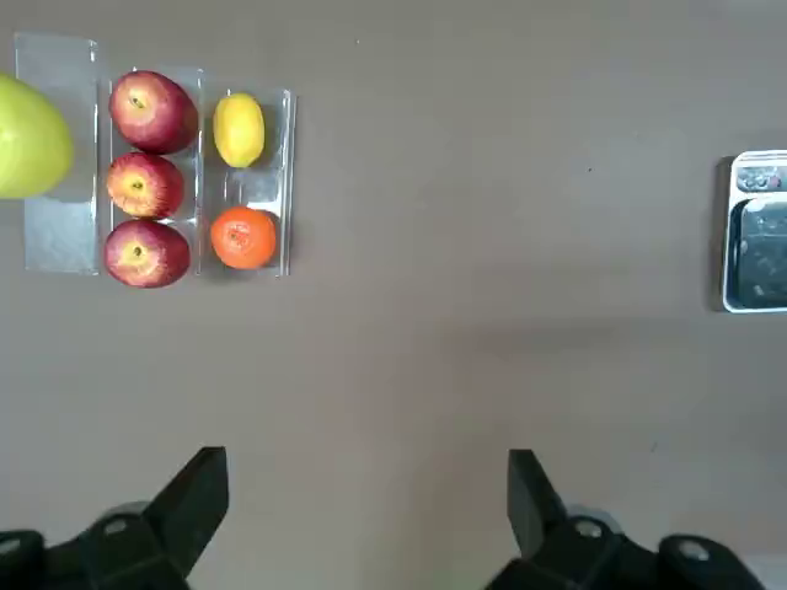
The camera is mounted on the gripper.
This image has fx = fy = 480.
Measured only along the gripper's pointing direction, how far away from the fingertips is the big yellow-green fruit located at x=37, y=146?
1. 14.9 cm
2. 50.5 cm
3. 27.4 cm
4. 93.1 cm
3.
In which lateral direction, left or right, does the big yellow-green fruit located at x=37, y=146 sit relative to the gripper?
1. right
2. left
2.
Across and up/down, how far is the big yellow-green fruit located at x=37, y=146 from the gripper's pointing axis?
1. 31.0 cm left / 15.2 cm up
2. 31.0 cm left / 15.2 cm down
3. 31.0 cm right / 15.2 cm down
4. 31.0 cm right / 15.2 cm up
1.
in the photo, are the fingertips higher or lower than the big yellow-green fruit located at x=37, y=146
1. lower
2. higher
1.
